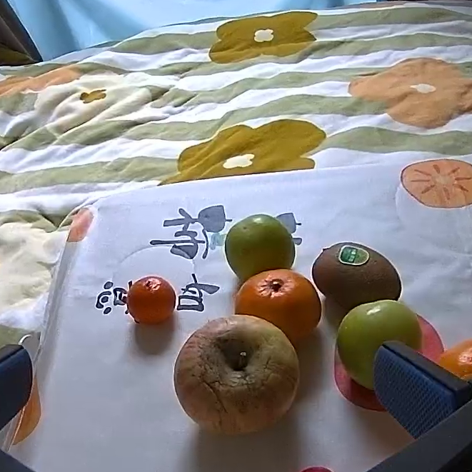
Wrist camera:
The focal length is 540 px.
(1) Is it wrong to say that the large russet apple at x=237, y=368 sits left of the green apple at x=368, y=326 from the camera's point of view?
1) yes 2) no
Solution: 2
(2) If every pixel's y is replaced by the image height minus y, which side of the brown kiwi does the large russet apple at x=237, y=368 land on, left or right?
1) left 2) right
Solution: 1
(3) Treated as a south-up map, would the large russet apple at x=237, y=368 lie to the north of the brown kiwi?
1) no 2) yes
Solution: 2
